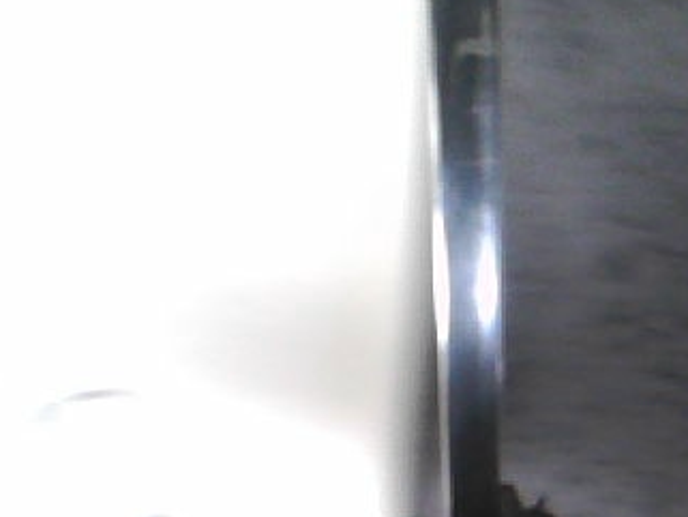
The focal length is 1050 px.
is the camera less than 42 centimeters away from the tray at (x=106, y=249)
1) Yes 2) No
1

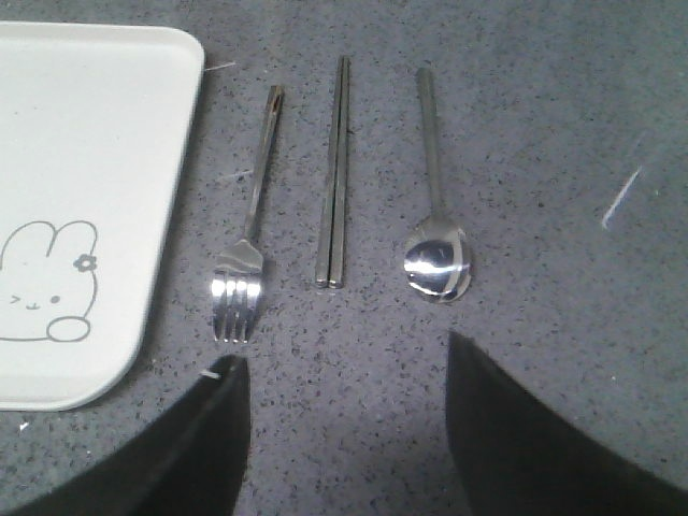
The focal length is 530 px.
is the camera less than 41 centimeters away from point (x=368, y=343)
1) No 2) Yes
2

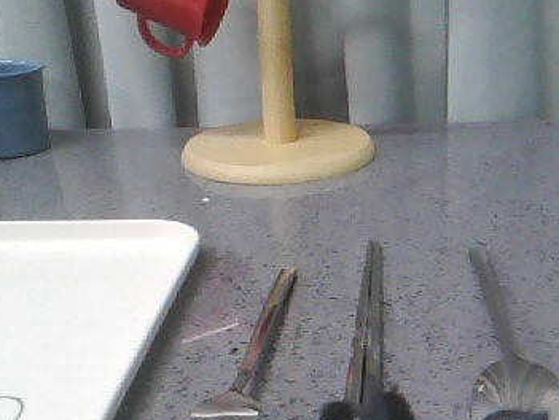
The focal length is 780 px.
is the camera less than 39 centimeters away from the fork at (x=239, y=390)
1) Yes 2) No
1

